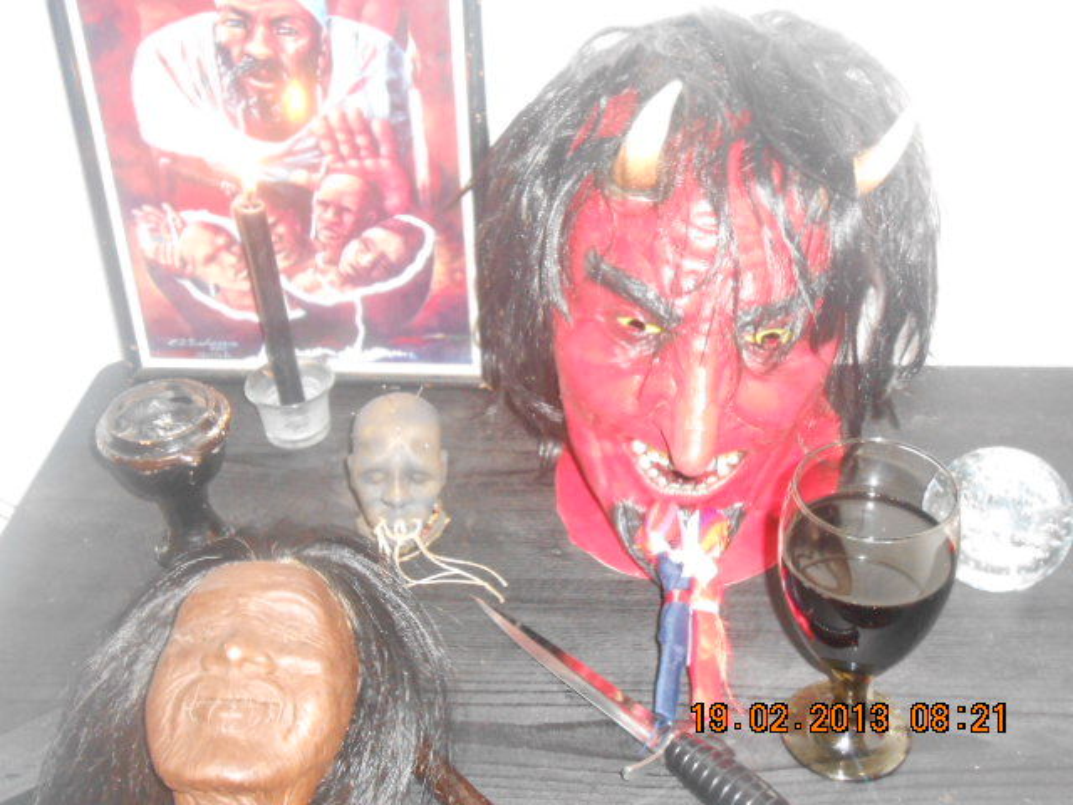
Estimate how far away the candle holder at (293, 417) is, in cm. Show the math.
Opposite edges: (303, 358), (303, 449)
Physical span ~ 6.1 cm
Span in the image = 449 - 358 = 91 px
Focal length ~ 1370 px
Depth = focal length * physical span / span in the image = 1370 * 6.1 / 91 = 91.8 cm
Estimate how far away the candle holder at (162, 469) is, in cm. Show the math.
Opposite edges: (164, 379), (164, 566)
Physical span ~ 11.1 cm
Span in the image = 566 - 379 = 187 px
Depth = focal length * physical span / span in the image = 1370 * 11.1 / 187 = 81.3 cm
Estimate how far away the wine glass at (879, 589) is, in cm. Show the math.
Opposite edges: (868, 437), (868, 781)
Physical span ~ 16.4 cm
Span in the image = 781 - 437 = 344 px
Depth = focal length * physical span / span in the image = 1370 * 16.4 / 344 = 65.3 cm
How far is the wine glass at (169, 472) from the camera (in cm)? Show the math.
Opposite edges: (164, 378), (165, 566)
Physical span ~ 11.2 cm
Span in the image = sqrt((165 - 164)**2 + (566 - 378)**2) = 188 px
Depth = focal length * physical span / span in the image = 1370 * 11.2 / 188 = 81.6 cm
